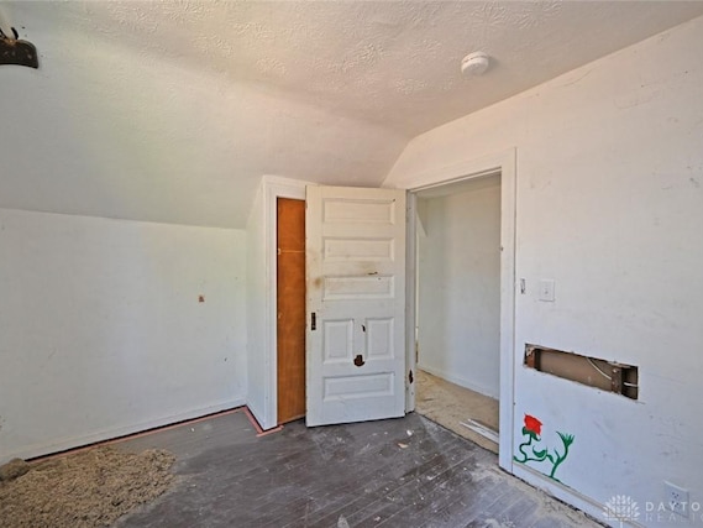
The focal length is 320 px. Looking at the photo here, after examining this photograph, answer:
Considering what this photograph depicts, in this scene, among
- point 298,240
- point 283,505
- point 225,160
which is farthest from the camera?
point 298,240

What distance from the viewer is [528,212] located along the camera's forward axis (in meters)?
1.95

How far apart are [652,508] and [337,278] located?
2.12m

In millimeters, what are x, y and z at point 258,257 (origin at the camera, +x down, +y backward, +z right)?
(-51, -2618, -771)

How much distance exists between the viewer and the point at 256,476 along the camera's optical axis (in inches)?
77.3

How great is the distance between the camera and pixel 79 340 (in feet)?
7.44

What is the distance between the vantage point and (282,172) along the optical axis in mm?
2516

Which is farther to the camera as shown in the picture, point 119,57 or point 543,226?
point 543,226

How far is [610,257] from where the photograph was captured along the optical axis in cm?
164

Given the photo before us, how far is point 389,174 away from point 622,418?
90.1 inches

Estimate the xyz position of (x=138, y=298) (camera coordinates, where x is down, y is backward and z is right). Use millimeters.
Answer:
(277, -2500, -1701)

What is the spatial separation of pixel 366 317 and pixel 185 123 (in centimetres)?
188

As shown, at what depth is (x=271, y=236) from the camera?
249cm

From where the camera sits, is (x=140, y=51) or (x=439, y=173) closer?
(x=140, y=51)

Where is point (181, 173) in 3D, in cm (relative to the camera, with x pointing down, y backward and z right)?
(-65, -225, -123)

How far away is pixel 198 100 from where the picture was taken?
183cm

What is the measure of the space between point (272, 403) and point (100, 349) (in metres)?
1.35

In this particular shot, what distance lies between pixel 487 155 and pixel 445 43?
2.75 feet

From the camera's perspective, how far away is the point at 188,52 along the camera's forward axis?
4.99 feet

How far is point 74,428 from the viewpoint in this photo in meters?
2.24

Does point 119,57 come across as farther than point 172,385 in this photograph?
No

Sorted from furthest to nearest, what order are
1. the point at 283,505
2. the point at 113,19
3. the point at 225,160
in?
the point at 225,160
the point at 283,505
the point at 113,19

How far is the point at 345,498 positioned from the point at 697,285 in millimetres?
1993
